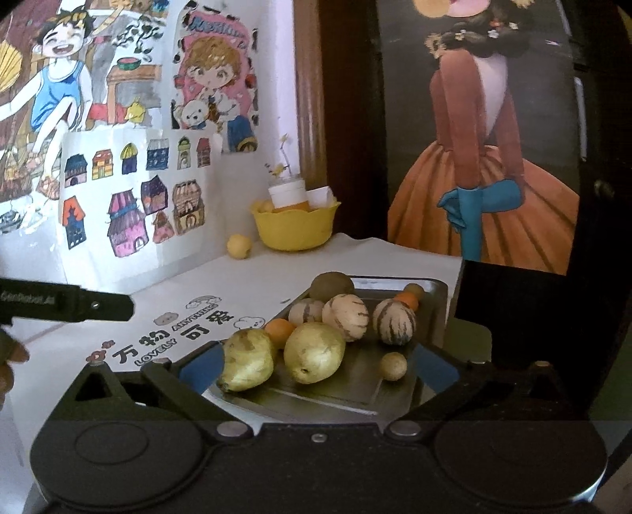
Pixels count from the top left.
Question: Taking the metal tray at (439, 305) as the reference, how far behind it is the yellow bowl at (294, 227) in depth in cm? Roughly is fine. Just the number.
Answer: 25

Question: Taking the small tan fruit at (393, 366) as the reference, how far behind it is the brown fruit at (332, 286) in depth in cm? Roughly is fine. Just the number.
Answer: 14

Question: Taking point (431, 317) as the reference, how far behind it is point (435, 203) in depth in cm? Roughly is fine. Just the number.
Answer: 46

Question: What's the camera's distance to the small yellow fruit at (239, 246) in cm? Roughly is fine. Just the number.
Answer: 61

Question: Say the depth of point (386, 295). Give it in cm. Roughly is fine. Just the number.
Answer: 42

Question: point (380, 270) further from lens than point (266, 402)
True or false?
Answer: True

